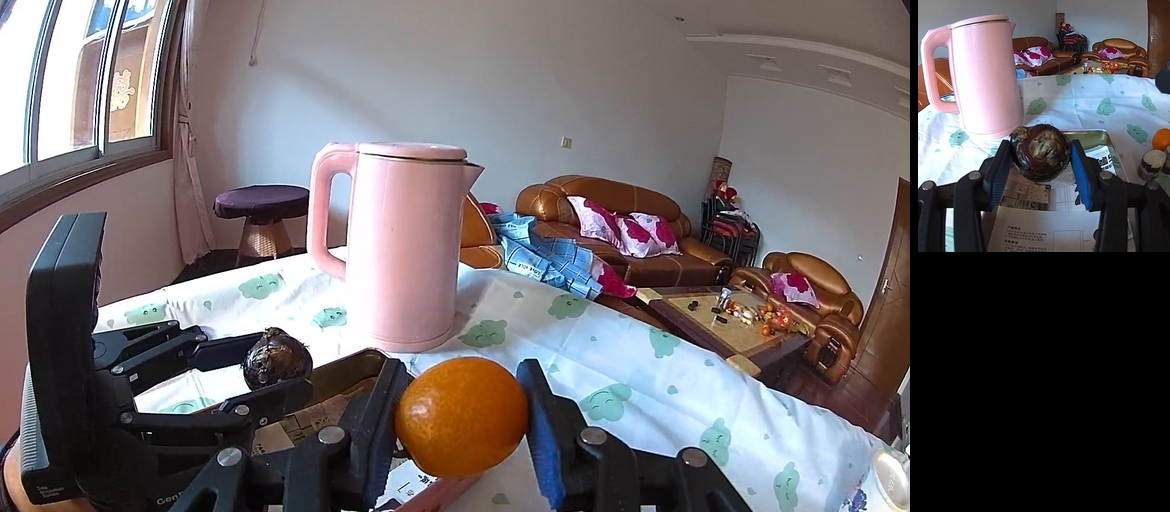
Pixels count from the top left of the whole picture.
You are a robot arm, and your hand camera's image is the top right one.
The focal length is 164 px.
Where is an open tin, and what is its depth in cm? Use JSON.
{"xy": [1106, 136], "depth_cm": 22.8}
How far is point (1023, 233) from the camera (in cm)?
13.5
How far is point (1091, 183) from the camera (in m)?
0.071
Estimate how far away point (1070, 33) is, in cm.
394.3
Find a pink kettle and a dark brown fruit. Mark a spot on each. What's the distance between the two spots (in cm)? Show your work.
Pink kettle: pixel (983, 77), depth ≈ 26.6 cm
Dark brown fruit: pixel (1041, 156), depth ≈ 9.9 cm
Difference in the image plane ≈ 12.4 cm
Depth difference = 26.6 − 9.9 = 16.7 cm
Distance = √(difference in the image plane² + depth difference²) = √(12.4² + 16.7²) = 20.8 cm
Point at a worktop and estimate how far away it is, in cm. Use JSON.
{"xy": [1071, 102], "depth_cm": 41.1}
